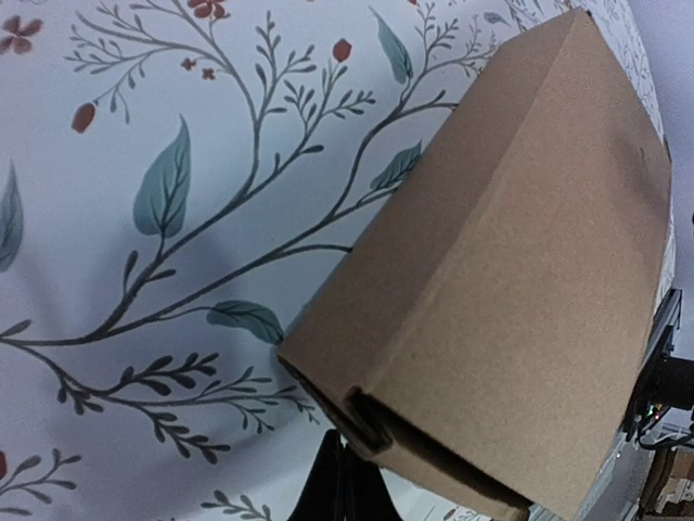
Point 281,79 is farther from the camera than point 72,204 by 27mm.
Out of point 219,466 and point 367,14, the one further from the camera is point 367,14.
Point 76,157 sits 75mm from the camera.
